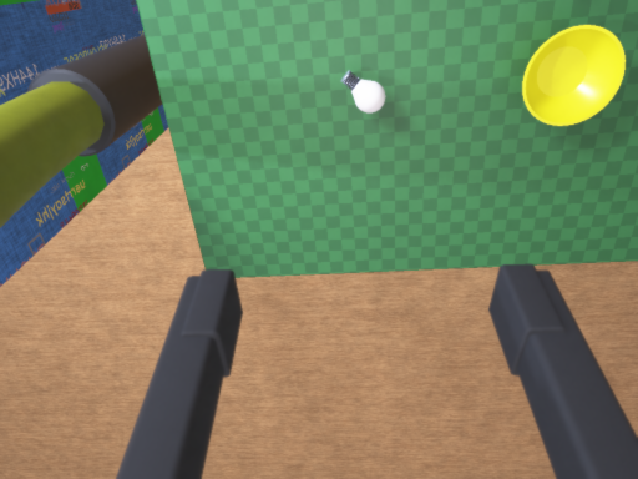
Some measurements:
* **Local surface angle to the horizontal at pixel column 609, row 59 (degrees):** 55
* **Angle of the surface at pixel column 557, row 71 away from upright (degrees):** 90
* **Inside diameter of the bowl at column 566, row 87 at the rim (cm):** 8.3
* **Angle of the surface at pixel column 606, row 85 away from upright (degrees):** 33
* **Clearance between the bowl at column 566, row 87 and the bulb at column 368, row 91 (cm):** 12.6
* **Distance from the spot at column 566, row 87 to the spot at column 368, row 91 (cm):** 19.5
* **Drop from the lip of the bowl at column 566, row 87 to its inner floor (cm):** 2.5
